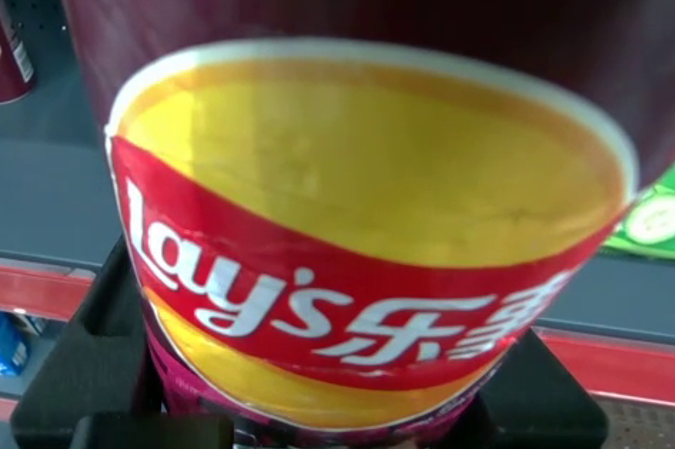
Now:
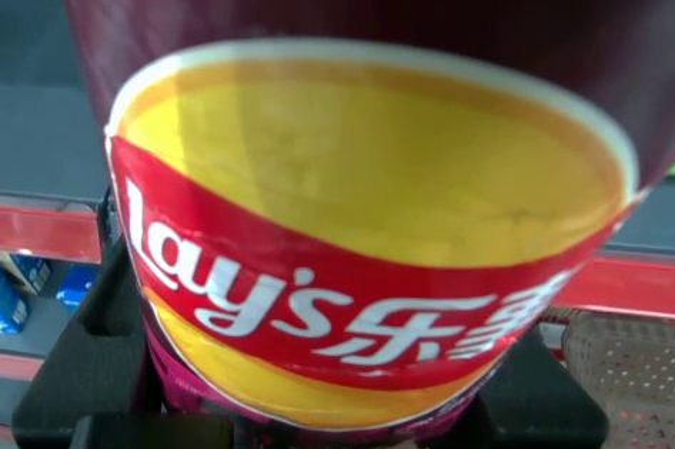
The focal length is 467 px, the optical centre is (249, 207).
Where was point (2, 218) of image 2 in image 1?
[3, 279]
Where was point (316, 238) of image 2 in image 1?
on the gripper
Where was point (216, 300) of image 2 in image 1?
on the gripper
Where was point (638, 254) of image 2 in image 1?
[638, 341]
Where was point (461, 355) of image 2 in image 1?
on the gripper
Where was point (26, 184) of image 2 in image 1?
[30, 246]
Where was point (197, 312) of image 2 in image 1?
on the gripper
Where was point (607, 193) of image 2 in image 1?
on the gripper
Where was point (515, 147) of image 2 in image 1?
on the gripper
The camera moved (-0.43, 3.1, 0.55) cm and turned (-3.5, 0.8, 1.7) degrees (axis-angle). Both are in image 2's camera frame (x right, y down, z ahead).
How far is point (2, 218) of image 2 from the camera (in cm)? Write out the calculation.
Same point in image 1: (3, 279)
Lens distortion: small
With the camera's turn undone = (3, 279) rotated by (3.5, -0.8, -1.7) degrees = (-2, 258)
Parallax in y = 258 - 218 = 40 px
Pixels from centre = 258 - 207 = 51 px
Depth = (focal length * move down - pixels from centre * move ahead) / parallax = (467 * 3.1 - 51 * 0.55) / 40 = (1447.7 - 28.05) / 40 = 1419.65 / 40 = 35.5 cm
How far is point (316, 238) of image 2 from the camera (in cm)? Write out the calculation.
Same point in image 1: it moves with the camera, so can't triangulate
Depth by eye ≈ 5.0 cm
